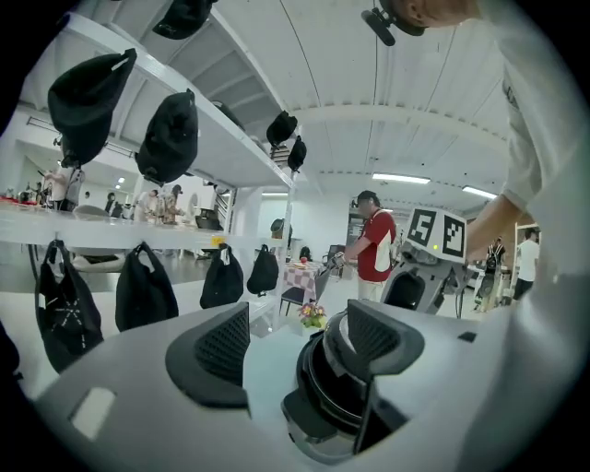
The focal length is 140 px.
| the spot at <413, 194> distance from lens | 353 cm. |
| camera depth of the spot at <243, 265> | 126 cm. |
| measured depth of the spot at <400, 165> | 247 cm. |
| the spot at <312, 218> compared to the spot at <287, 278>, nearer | The spot at <287, 278>. |
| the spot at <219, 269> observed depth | 43 cm. |
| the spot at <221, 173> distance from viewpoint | 88 cm. |
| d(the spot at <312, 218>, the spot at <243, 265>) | 374 cm. |
